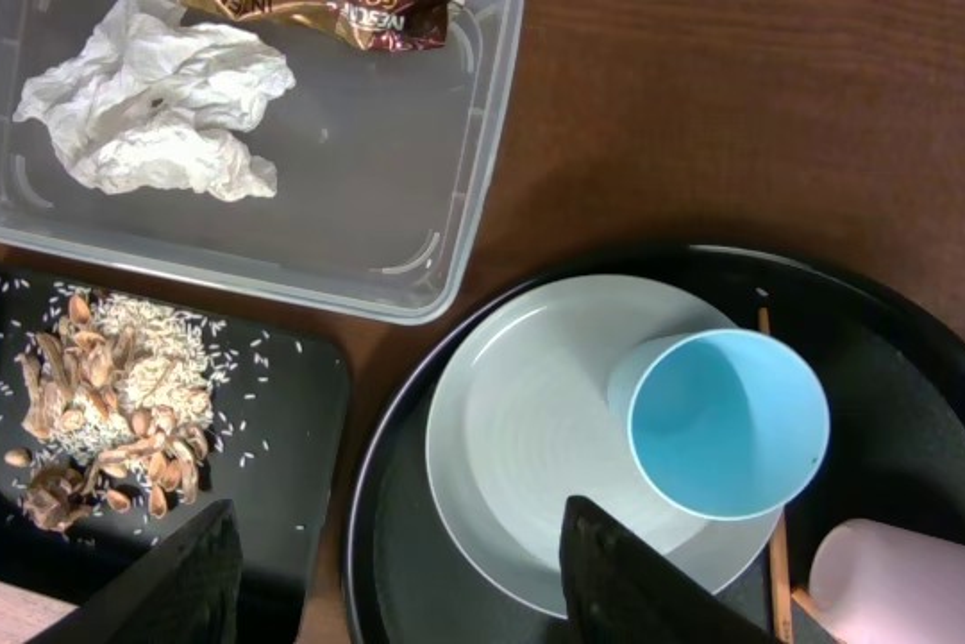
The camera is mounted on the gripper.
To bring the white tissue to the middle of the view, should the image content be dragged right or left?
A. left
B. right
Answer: B.
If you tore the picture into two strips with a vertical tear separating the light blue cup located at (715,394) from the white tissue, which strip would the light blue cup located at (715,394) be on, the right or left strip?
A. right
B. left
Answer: A.
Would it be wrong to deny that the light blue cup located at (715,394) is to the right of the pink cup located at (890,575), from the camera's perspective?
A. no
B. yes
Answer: A.
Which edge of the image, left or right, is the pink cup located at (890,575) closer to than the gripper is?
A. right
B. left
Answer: A.
